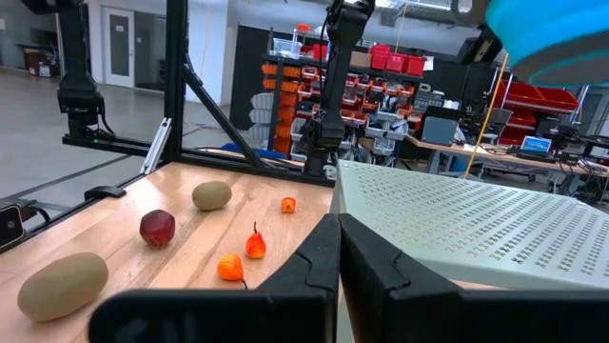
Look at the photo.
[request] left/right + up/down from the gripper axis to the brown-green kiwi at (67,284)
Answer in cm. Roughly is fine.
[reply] 23 left, 14 down
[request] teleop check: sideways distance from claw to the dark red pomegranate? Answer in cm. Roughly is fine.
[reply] 21 left
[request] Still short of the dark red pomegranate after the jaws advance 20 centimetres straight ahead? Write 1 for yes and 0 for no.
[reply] 1
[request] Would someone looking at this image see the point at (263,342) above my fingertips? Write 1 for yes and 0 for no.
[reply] 0
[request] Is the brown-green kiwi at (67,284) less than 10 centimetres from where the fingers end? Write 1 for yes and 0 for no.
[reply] 0
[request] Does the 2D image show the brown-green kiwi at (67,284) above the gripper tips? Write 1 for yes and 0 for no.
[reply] 0
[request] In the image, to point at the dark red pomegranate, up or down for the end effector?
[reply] down
